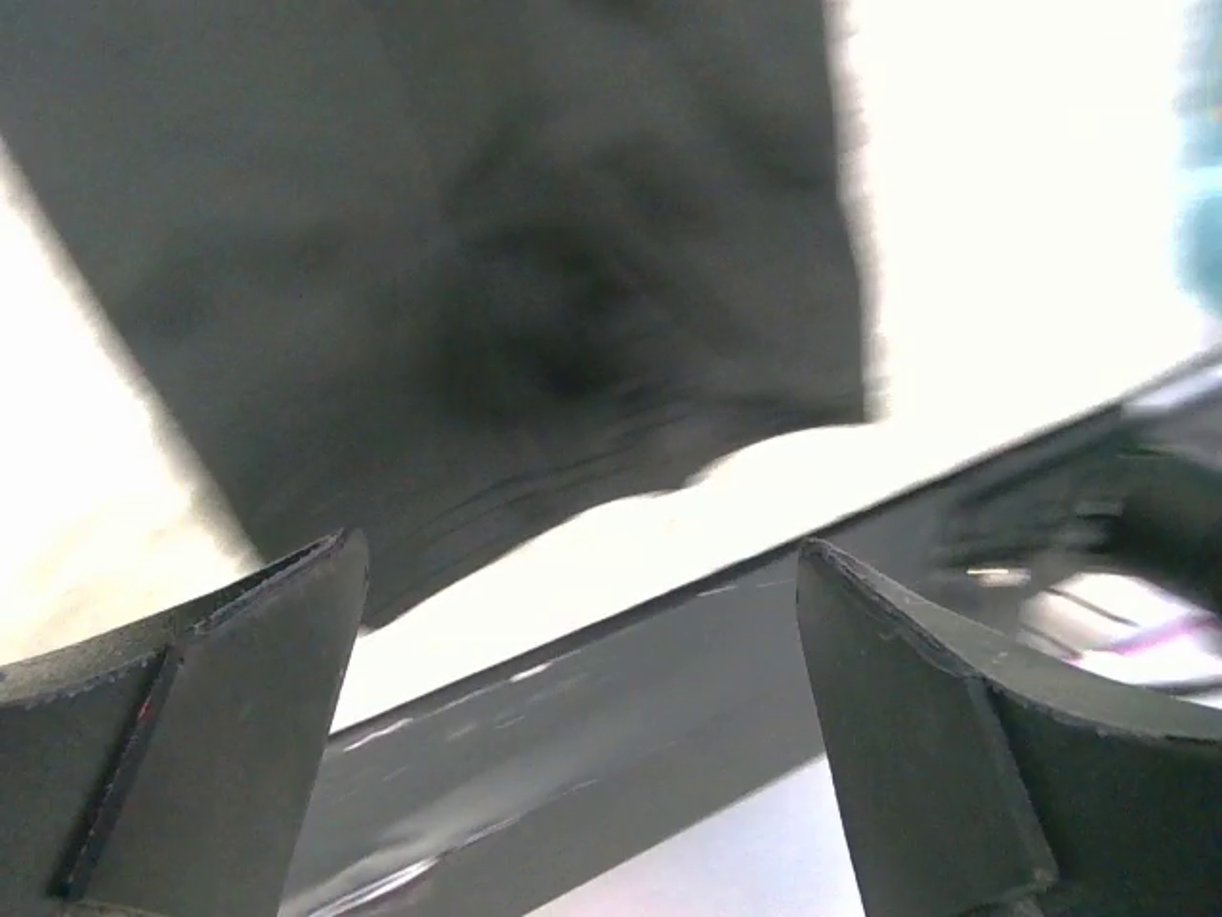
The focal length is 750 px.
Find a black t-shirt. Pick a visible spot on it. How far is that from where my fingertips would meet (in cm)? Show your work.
Where the fingertips would meet: at (578, 552), depth ≈ 14.9 cm
Black t-shirt: at (455, 272), depth ≈ 22.3 cm
Ahead = object depth - fingertip depth = 22.3 - 14.9 = 7.4 cm
Right of the fingertips ≈ -4.0 cm
Down from the fingertips ≈ -7.5 cm
Total distance = sqrt(ahead^2 + right^2 + down^2) = sqrt(7.4^2 + (-4.0)^2 + (-7.5)^2) = 11.3 cm
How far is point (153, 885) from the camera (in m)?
0.082
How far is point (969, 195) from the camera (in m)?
0.286
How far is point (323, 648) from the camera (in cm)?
12.7
